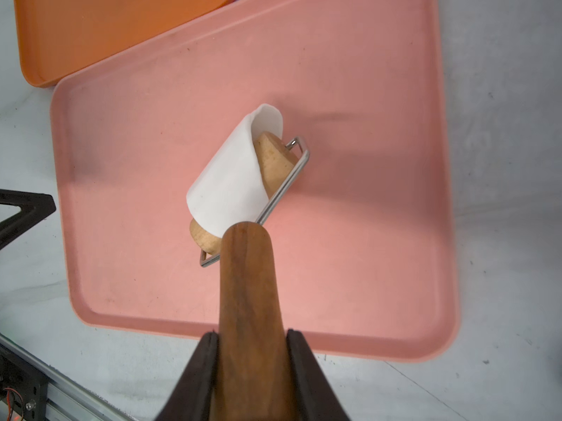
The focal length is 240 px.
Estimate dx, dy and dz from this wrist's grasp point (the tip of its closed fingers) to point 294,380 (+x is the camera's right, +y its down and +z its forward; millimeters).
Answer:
(15, -2, -21)

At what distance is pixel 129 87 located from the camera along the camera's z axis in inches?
9.31

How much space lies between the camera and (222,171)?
153 mm

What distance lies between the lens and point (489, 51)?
0.572ft

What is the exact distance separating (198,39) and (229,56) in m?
0.039

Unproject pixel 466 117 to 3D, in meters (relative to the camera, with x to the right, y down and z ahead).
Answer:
(0.125, -0.059, 0.178)

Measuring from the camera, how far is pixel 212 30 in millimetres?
215

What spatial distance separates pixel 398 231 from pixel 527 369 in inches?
4.43

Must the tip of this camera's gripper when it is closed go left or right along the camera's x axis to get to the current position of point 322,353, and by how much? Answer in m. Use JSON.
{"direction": "right", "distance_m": 0.043}

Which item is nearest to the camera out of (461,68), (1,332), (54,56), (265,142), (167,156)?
(265,142)

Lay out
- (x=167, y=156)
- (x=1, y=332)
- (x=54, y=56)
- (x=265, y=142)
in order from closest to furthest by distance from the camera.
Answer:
(x=265, y=142)
(x=167, y=156)
(x=54, y=56)
(x=1, y=332)

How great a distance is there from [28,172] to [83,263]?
147mm

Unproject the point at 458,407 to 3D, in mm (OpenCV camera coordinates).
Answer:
(125, 132, 185)

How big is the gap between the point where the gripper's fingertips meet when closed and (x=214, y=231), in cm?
8.1

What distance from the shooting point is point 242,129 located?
15.3 centimetres

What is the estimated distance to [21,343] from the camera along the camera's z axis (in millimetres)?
293

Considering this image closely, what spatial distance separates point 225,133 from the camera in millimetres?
214

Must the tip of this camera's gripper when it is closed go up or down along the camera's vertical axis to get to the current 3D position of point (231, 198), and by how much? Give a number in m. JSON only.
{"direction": "up", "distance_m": 0.058}

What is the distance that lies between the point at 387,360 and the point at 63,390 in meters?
0.396

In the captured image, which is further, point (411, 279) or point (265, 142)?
point (411, 279)

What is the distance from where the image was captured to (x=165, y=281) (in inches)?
9.23

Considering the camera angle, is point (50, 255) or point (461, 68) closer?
point (461, 68)

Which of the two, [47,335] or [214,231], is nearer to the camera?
[214,231]

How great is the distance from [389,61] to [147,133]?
227mm

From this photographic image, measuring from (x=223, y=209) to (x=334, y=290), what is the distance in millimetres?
111

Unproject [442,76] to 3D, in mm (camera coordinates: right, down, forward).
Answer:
(111, -88, 180)

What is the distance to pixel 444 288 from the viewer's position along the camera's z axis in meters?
0.183
